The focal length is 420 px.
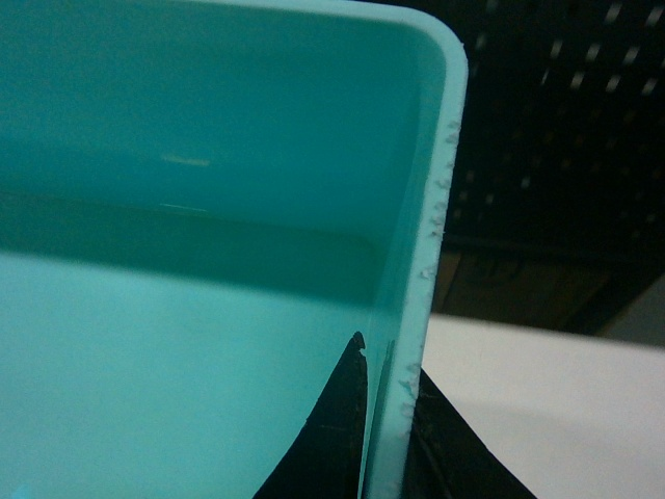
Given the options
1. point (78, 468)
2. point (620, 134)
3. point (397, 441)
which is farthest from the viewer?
point (620, 134)

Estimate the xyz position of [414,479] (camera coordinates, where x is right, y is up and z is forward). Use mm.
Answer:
(13, -40, 74)

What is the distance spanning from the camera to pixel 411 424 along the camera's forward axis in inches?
2.88

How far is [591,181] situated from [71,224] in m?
0.61

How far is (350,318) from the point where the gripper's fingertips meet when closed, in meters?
0.06

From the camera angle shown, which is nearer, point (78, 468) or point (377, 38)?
point (377, 38)

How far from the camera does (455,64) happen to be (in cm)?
6.9

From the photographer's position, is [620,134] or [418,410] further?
[620,134]

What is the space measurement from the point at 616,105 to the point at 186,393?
1.846ft

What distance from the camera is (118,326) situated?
0.17 metres

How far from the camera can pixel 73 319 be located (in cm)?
17.4

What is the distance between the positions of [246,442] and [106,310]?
0.265 ft

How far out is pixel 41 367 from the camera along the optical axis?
0.17 metres

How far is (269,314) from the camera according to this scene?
0.559ft

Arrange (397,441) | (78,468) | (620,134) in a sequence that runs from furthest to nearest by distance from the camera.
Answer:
1. (620,134)
2. (78,468)
3. (397,441)

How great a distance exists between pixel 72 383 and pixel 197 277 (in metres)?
0.07

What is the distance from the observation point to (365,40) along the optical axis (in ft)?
0.25

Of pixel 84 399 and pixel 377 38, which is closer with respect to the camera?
pixel 377 38

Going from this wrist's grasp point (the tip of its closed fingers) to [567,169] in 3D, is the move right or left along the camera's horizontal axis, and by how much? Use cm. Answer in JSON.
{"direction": "right", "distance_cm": 30.1}

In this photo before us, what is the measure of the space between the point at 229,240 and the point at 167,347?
50 millimetres

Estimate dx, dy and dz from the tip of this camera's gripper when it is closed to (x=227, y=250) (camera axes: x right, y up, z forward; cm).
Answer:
(-5.6, 2.6, 7.3)

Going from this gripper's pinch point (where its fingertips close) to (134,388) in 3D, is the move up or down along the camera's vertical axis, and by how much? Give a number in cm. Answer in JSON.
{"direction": "down", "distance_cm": 3.0}

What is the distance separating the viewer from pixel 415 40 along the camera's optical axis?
2.88 inches

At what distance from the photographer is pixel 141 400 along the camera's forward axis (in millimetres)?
165

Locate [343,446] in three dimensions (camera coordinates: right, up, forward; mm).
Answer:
(1, -31, 67)

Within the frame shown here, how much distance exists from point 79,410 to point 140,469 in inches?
1.38

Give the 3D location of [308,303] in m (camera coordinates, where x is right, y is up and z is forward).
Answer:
(-0.013, -0.019, 0.169)
